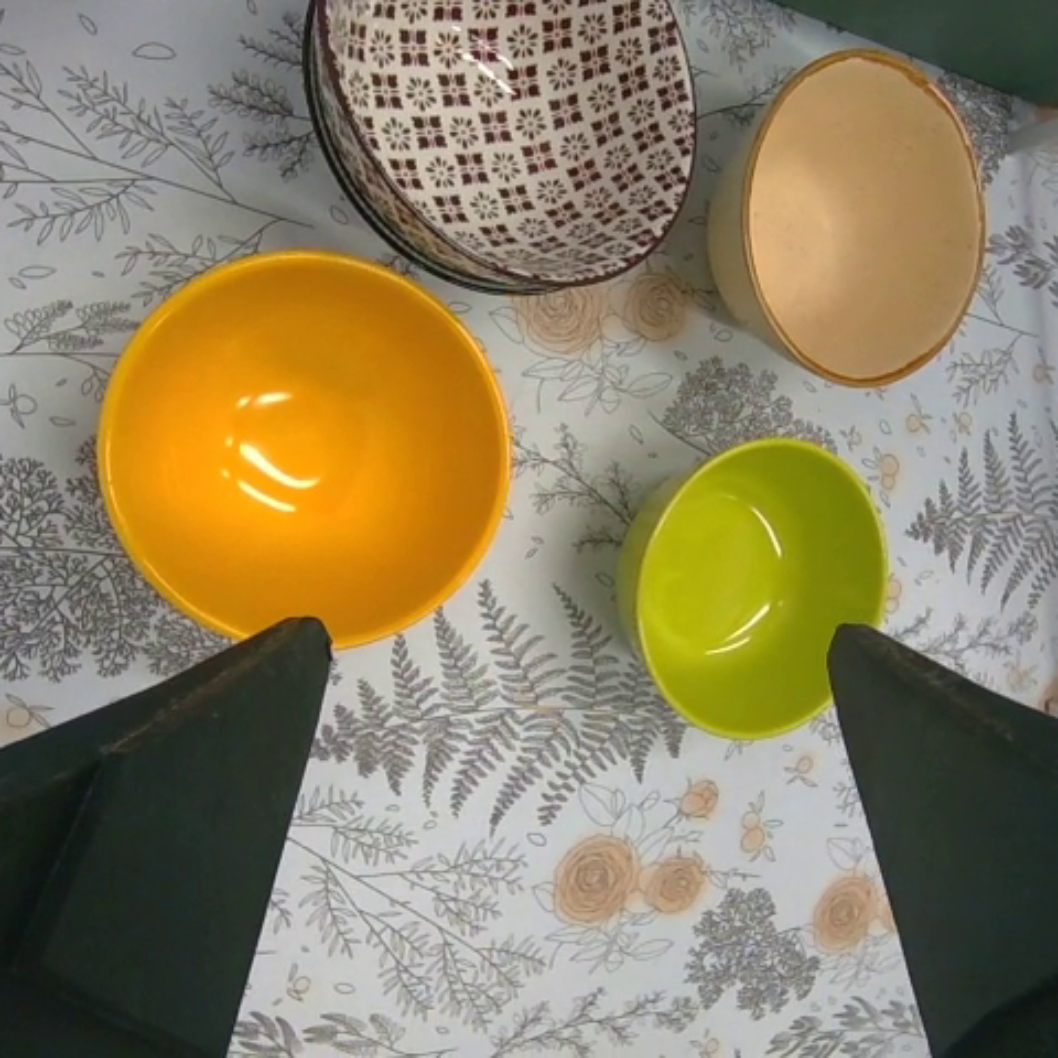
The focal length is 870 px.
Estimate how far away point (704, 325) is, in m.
0.351
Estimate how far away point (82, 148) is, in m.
0.256
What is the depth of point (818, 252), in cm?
35.6
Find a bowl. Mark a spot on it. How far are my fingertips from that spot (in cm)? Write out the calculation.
Where the fingertips would meet: at (576, 641), depth ~ 14.9 cm
Bowl: at (305, 424), depth ~ 27.2 cm
Forward = object depth - fingertip depth = 27.2 - 14.9 = 12.3 cm
Right of the fingertips ~ -8.6 cm
Down from the fingertips ~ -5.3 cm
Distance = sqrt(forward**2 + right**2 + down**2) = sqrt(12.3**2 + (-8.6)**2 + (-5.3)**2) = 15.9 cm
